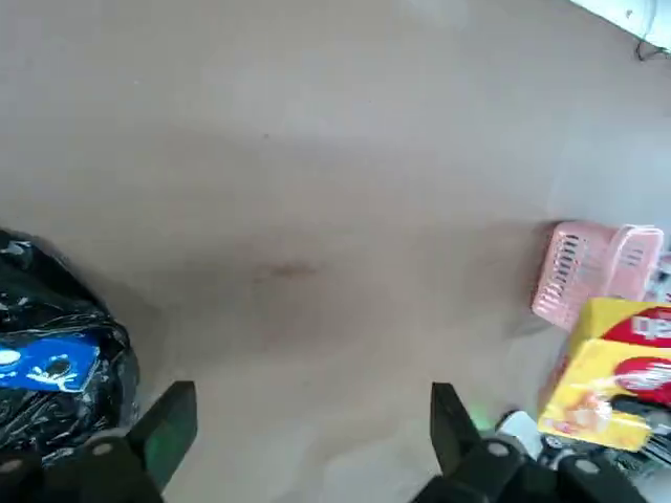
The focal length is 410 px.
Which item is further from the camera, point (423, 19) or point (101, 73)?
point (423, 19)

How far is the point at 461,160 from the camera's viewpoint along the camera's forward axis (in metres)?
0.698

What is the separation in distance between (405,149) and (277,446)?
52.4 centimetres

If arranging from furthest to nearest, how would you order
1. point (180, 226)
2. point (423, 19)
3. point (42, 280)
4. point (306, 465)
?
point (306, 465) → point (423, 19) → point (180, 226) → point (42, 280)

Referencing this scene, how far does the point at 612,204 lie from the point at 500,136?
1.727 ft

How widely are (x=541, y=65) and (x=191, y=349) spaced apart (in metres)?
0.761

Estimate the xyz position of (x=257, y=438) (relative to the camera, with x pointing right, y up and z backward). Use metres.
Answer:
(-0.127, -0.288, -0.642)

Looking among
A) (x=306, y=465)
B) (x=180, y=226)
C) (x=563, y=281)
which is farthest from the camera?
(x=563, y=281)

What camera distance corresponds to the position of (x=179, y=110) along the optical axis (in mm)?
442

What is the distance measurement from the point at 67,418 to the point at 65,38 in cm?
40.7

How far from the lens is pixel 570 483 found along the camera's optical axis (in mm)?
88

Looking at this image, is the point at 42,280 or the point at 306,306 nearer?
the point at 42,280

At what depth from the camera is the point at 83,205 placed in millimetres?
422

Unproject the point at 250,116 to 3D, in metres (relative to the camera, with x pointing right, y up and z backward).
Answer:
(-0.104, 0.168, -0.484)

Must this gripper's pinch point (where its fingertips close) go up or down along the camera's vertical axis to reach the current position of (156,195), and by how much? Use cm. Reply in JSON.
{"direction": "up", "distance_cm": 12.1}

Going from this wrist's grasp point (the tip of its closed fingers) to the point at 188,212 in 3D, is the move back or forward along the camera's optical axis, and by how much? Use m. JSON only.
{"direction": "forward", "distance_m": 0.324}

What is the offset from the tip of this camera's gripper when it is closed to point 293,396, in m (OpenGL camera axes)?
(-0.063, -0.174, -0.500)

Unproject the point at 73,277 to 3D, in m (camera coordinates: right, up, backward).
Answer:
(-0.283, -0.021, -0.433)

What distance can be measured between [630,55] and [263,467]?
1.113m

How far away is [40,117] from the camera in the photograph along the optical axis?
0.381 m

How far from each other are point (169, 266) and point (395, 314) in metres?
0.399

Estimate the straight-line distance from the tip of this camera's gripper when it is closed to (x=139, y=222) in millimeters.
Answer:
379

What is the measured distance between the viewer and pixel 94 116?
0.403 meters

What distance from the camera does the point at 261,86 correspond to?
481mm

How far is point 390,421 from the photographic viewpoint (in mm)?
813

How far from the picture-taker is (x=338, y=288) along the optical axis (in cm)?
63.7

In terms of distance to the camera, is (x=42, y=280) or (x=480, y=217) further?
(x=480, y=217)
